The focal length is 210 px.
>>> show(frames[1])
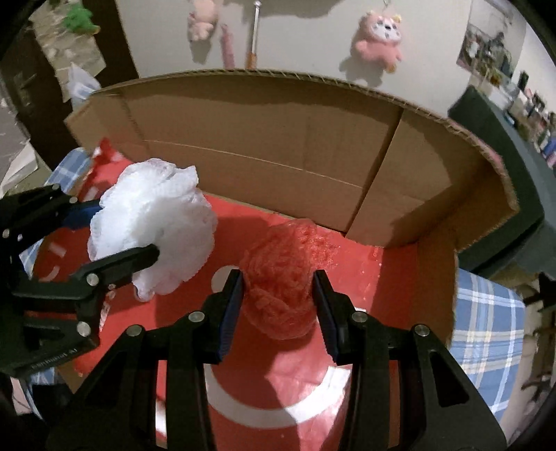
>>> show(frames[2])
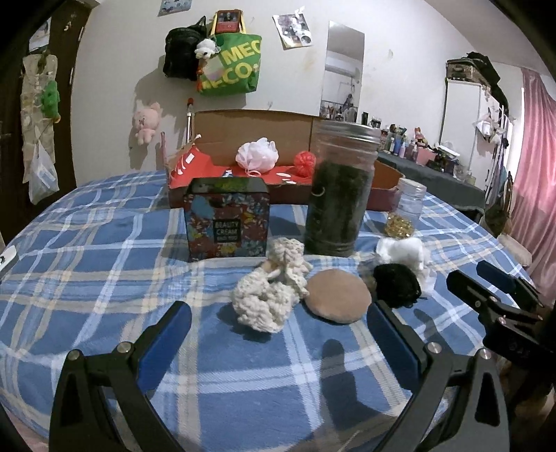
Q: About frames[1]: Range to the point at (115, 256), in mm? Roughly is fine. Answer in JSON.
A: {"estimate_mm": 92}
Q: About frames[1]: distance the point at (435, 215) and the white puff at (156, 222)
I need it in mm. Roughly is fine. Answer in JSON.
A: {"estimate_mm": 182}
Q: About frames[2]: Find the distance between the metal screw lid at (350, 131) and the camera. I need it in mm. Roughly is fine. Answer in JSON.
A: {"estimate_mm": 145}
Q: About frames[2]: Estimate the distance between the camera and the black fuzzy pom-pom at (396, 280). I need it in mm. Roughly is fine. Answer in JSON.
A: {"estimate_mm": 144}
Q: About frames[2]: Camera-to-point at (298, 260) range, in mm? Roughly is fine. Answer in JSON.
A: {"estimate_mm": 158}
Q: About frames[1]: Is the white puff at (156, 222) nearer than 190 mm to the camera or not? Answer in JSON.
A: {"estimate": true}
